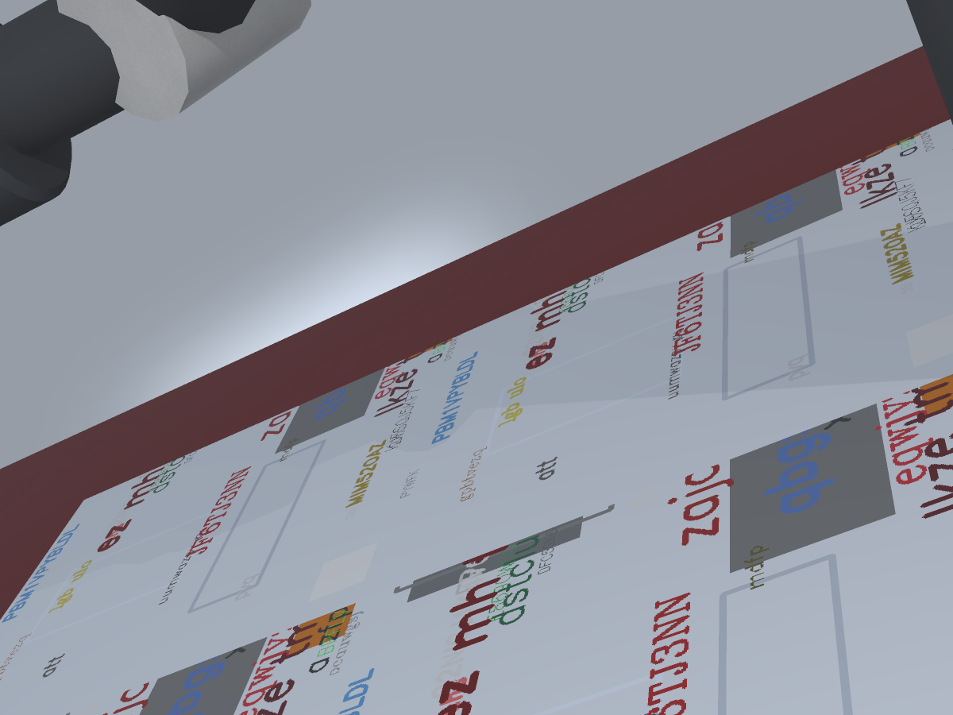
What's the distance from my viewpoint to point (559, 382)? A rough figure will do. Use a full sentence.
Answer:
The distance from the camera to point (559, 382) comes out to 96 centimetres.
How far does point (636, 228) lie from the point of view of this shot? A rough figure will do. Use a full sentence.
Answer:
Point (636, 228) appears at a camera distance of 415 centimetres.
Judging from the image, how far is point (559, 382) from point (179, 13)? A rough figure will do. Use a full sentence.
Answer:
The vector from point (559, 382) to point (179, 13) has a length of 55 centimetres.
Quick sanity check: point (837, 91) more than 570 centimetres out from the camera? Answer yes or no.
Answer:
No
